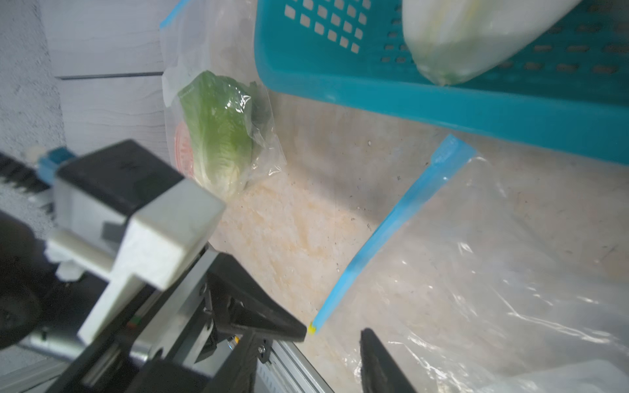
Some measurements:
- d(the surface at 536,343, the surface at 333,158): 21.9 centimeters
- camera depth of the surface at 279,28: 15.4 centimeters
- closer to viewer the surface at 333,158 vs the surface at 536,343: The surface at 536,343
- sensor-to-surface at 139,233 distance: 7.5 centimeters
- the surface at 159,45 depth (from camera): 42.6 centimeters
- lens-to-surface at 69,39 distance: 36.1 centimeters
